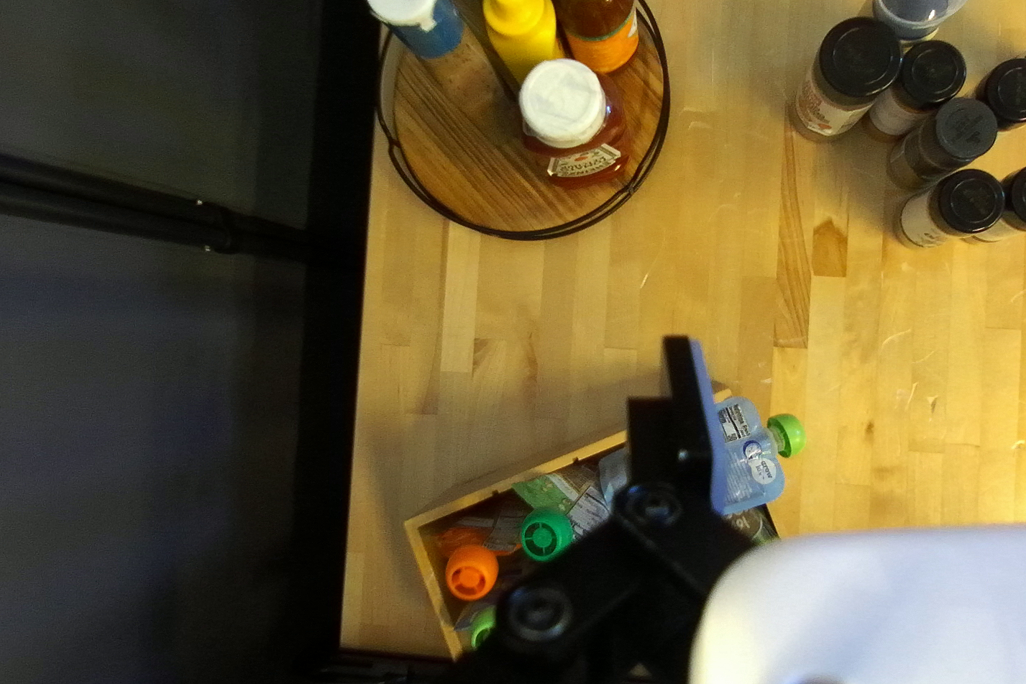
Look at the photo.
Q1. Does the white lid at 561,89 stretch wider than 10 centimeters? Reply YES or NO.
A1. NO.

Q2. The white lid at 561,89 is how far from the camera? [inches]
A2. 18.6 inches.

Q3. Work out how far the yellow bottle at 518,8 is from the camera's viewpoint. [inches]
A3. 18.9 inches.

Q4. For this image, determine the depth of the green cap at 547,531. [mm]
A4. 478 millimeters.

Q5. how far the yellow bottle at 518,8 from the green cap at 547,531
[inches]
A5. 13.1 inches.

